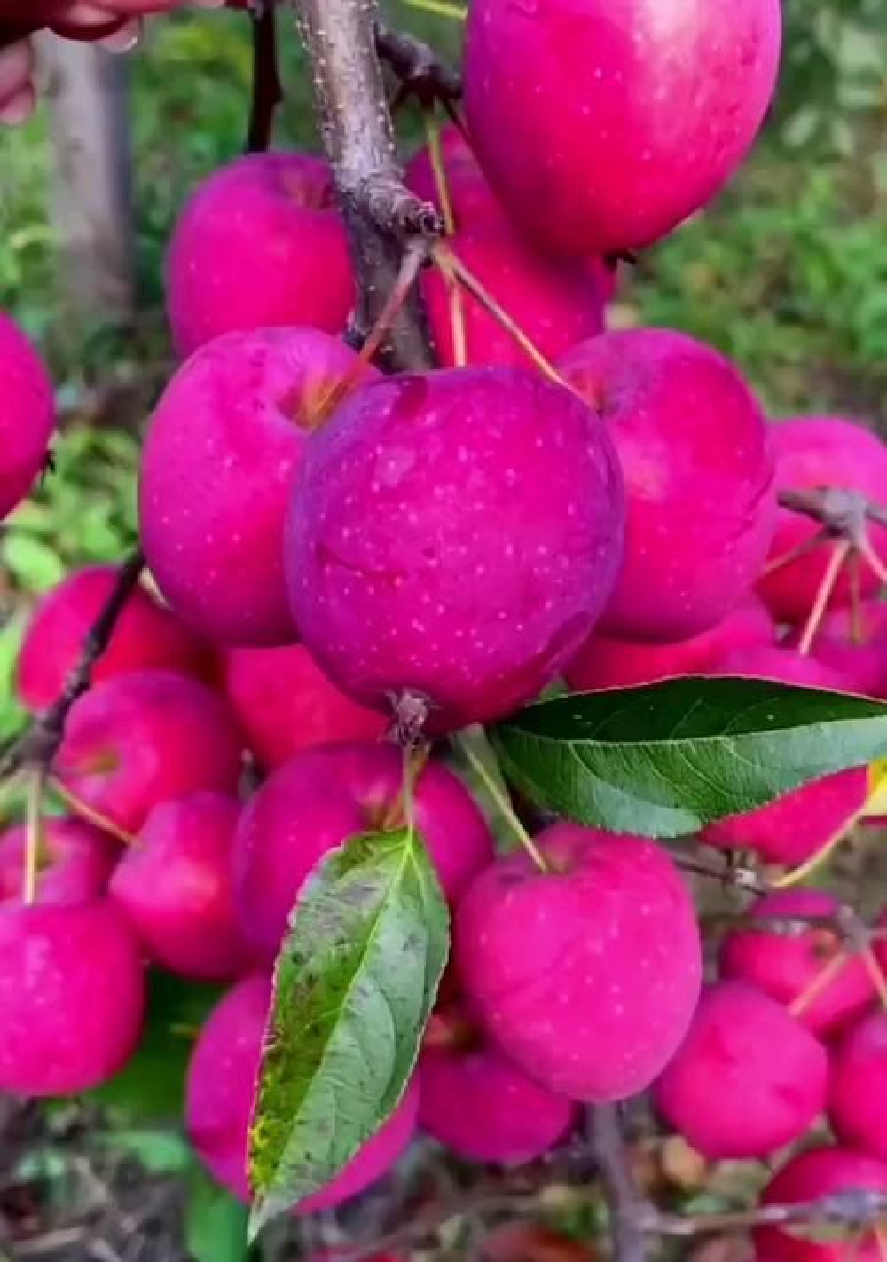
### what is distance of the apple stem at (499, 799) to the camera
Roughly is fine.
Around 38 cm.

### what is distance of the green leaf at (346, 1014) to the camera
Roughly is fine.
Around 33 cm.

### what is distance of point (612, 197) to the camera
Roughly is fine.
Around 37 cm.

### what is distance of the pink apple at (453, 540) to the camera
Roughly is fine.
Around 32 cm.

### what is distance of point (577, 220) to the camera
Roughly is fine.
Around 37 cm.

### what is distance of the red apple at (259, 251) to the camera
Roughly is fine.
Around 40 cm.

